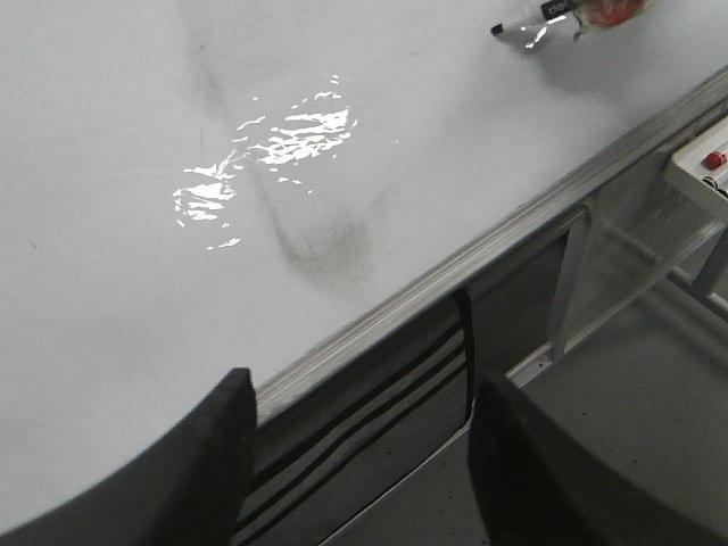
distance from fingertips to the black-tipped white marker near <516, 22>: 28.9 cm.
